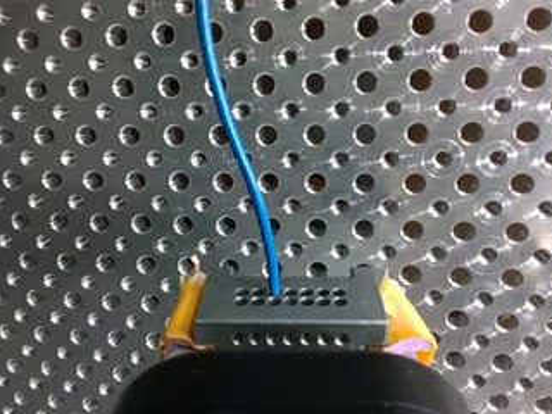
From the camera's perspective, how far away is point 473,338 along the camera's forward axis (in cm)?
22.5

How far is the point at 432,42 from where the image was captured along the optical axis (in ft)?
0.638

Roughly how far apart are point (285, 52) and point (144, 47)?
58mm

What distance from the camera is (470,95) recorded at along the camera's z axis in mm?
197

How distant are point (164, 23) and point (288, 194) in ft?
0.278

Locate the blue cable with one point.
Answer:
(235, 150)

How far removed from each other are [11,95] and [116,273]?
91 millimetres

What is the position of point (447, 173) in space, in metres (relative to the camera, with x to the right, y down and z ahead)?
(0.068, -0.013, 0.207)

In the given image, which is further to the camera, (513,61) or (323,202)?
(323,202)

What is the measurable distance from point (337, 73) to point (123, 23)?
0.291ft

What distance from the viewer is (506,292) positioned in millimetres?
216

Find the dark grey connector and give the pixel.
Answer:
[295, 309]

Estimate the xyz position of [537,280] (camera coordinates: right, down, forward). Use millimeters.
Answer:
(107, 30, 212)

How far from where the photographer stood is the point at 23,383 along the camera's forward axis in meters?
0.277

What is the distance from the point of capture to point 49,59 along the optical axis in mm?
223

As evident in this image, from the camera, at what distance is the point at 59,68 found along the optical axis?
22.5 cm

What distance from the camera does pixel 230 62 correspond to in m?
0.209

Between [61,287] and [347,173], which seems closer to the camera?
[347,173]

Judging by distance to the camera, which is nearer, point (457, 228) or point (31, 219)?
point (457, 228)
